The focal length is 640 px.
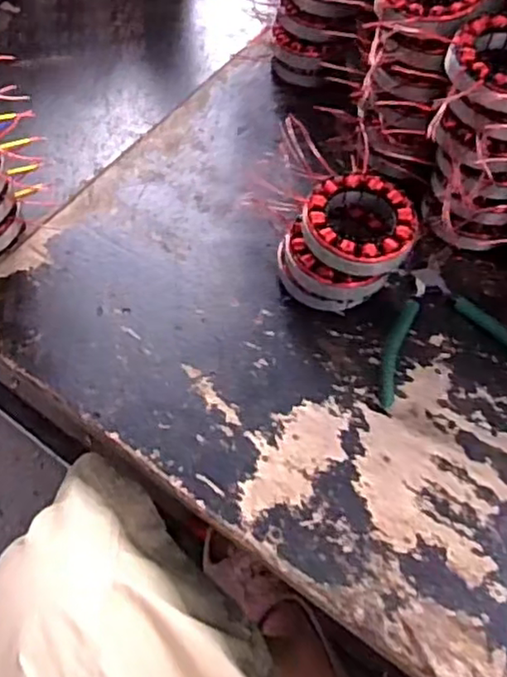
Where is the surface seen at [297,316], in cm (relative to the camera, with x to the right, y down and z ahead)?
(3.8, -2.2, 55.2)

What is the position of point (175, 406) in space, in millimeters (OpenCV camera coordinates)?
(-61, 49, 510)

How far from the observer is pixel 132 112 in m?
0.673

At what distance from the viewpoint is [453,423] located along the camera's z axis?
508 mm

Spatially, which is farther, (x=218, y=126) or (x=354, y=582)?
(x=218, y=126)

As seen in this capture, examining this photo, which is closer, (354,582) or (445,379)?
(354,582)

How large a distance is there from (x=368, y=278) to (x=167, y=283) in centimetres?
18.0

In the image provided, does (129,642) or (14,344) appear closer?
(129,642)

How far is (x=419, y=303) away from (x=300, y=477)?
17.9cm

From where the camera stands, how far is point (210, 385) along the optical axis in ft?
1.699

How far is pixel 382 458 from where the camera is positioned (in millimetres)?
493

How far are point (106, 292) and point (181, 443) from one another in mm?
155

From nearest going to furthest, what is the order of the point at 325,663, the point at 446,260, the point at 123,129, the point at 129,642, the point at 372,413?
the point at 129,642, the point at 372,413, the point at 446,260, the point at 123,129, the point at 325,663

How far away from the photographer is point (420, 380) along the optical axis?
525 mm

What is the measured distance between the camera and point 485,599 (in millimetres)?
447

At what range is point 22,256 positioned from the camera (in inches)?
22.66

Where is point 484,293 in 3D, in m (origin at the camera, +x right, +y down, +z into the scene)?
(0.203, -0.042, 0.569)

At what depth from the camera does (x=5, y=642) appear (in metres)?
0.419

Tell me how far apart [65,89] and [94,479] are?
435 millimetres

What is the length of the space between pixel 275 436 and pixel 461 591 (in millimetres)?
152

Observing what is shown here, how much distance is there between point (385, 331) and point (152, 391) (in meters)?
0.199

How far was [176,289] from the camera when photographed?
56.6cm

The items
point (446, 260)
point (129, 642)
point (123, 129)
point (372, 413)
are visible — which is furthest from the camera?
point (123, 129)
